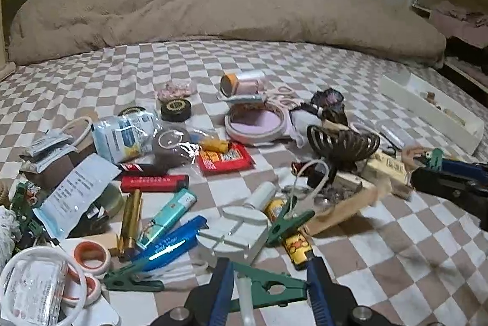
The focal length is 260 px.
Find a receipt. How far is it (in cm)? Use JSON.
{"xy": [83, 185], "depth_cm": 20.8}
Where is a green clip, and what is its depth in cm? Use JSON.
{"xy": [295, 291], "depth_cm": 12.2}
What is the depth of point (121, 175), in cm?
25.9
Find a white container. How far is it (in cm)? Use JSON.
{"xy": [469, 136], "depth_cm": 46.7}
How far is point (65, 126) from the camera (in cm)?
30.0
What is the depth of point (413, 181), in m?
0.170
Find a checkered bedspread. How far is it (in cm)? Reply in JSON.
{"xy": [417, 261], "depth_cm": 24.5}
